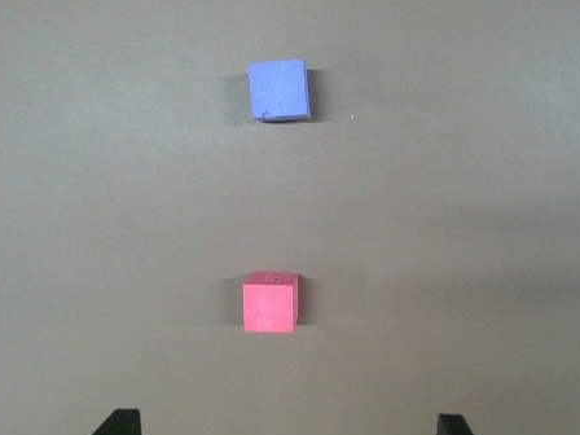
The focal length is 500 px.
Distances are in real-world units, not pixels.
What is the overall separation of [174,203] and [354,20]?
0.313m

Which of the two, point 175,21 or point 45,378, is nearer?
point 175,21

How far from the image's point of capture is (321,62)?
2.004 feet

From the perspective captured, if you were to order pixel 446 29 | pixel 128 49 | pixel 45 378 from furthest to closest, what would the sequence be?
1. pixel 45 378
2. pixel 128 49
3. pixel 446 29

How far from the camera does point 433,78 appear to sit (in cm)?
59.8

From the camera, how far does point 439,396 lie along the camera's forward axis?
2.111 ft

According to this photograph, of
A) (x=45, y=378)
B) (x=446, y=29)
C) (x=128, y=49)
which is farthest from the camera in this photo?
(x=45, y=378)

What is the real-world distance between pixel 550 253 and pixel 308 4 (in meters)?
0.422

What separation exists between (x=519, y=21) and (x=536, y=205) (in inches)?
8.51

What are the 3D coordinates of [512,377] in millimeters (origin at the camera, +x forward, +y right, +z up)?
(629, 293, -210)

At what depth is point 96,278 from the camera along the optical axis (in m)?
0.677

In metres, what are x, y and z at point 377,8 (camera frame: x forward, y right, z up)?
(0.596, 0.103, 0.243)

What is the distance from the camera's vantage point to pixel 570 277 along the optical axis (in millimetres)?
606

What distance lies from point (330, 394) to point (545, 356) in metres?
0.287

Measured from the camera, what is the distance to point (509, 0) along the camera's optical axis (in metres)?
0.578

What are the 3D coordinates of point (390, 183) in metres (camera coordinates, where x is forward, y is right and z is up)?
(0.618, 0.124, 0.042)

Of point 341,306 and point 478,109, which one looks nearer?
point 478,109

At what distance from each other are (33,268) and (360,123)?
0.471 m

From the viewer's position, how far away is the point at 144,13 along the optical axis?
0.627 metres

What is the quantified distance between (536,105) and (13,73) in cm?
64.1

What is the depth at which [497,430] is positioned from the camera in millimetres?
640

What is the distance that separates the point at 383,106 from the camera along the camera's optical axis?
1.997ft

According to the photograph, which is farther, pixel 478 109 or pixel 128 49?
pixel 128 49
